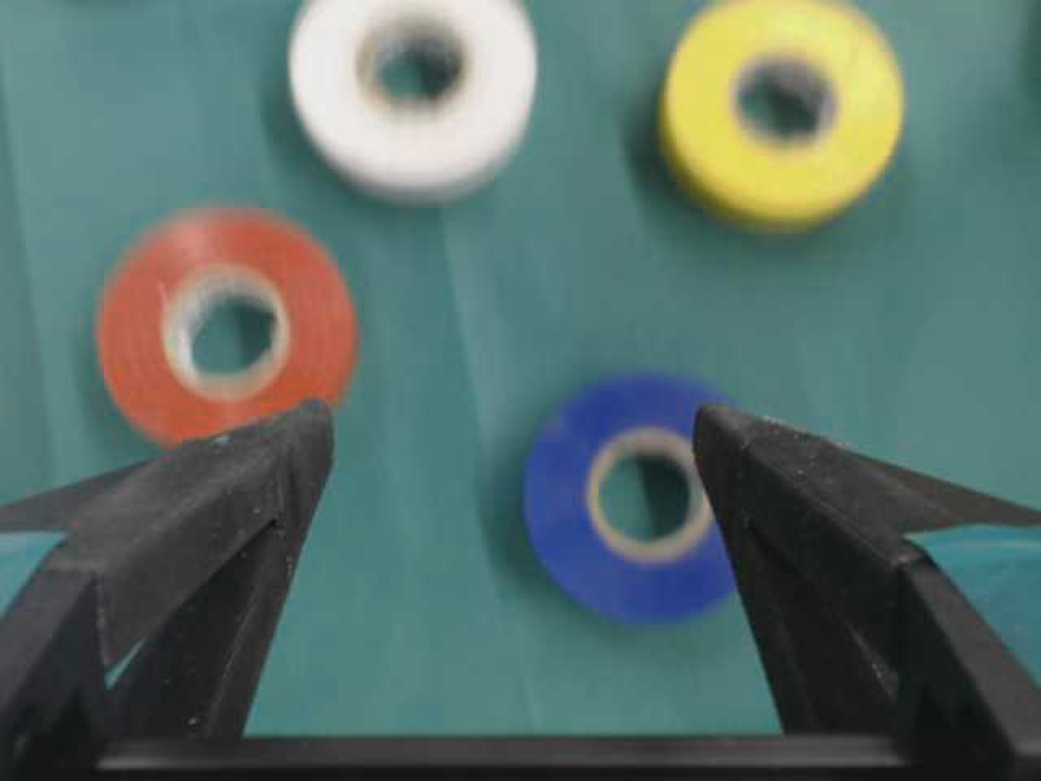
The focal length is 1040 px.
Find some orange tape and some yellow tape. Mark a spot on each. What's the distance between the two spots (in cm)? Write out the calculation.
Orange tape: at (218, 253), depth ≈ 30.9 cm
Yellow tape: at (771, 183), depth ≈ 32.0 cm
Gap across the image ≈ 17.0 cm
Depth gap = 32.0 - 30.9 = 1.1 cm
Straight-line distance = √(gap across the image² + depth gap²) = √(17.0² + 1.1²) = 17.0 cm
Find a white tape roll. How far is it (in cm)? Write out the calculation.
Location: (410, 150)
Opposite edges: (295, 101), (532, 101)
Apparent span = 532 - 295 = 237 px
True span ≈ 7.3 cm
Depth = focal length · true span / apparent span = 1040 · 7.3 / 237 = 32.0 cm
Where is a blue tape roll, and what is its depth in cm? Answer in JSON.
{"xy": [635, 581], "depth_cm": 29.6}
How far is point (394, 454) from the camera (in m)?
0.320
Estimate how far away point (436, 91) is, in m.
0.339
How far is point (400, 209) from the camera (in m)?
0.333
